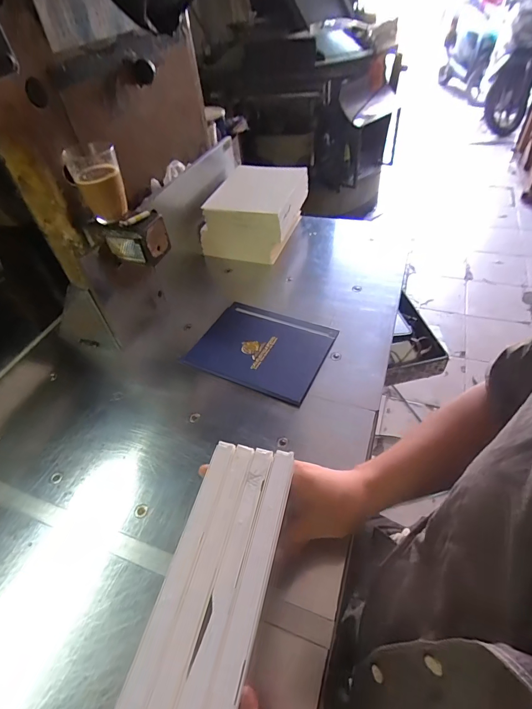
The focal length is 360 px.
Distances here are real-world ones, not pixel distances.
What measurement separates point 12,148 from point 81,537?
0.476 m

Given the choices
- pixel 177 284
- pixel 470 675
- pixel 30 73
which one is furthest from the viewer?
pixel 177 284

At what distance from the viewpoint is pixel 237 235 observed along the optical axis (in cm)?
73.0

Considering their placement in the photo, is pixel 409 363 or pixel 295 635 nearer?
pixel 295 635

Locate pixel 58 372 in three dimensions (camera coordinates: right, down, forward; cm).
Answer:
(-34.1, 3.0, 59.9)

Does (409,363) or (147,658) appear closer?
(147,658)

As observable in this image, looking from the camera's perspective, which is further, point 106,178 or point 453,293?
point 453,293

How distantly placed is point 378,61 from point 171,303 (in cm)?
191.4

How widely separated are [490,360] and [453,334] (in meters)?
0.185

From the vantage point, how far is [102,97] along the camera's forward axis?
0.518m

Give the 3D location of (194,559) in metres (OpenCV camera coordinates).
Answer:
(-0.050, 0.143, 0.255)

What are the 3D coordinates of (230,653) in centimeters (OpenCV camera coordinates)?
(-2.1, 18.1, 22.0)

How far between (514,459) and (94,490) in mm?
454

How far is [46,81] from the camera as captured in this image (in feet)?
1.446

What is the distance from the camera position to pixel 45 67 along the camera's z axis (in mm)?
438

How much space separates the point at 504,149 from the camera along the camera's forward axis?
6.926 feet

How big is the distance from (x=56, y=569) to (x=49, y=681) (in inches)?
3.80

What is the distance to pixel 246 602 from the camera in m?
0.239

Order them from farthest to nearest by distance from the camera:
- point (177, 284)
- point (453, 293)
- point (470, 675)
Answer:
point (453, 293) > point (177, 284) > point (470, 675)

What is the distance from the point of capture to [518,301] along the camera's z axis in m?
1.620

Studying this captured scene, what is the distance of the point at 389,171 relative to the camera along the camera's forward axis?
7.045ft

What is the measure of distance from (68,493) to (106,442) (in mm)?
76

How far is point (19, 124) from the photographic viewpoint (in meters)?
0.428
